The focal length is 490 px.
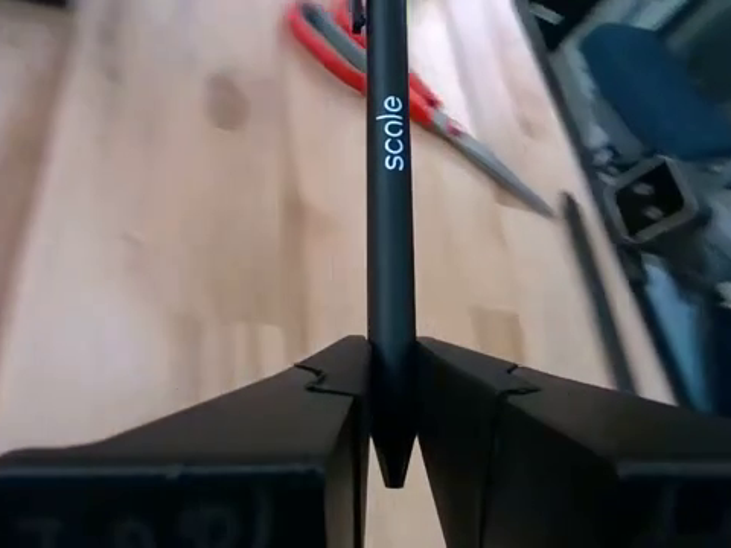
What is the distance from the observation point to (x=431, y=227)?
0.256m

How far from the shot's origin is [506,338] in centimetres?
24.5

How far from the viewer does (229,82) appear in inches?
9.32

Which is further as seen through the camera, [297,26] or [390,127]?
[297,26]

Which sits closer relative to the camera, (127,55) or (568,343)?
(127,55)

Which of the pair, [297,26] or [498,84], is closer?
[297,26]

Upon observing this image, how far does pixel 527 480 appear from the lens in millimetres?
62

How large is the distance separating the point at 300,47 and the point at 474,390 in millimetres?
251

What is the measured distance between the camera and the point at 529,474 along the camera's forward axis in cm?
6.1

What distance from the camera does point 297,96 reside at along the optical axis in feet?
0.837

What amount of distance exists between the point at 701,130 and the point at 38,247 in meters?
1.824

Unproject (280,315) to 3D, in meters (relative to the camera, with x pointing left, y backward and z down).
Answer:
(0.033, -0.192, 0.016)

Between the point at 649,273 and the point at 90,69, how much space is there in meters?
0.332

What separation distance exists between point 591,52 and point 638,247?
1514 millimetres

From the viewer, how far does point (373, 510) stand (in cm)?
17.3

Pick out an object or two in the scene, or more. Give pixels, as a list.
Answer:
- black pen [386,181]

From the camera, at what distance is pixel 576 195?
0.337 metres

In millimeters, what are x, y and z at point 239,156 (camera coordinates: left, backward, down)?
(56, -219, -53)
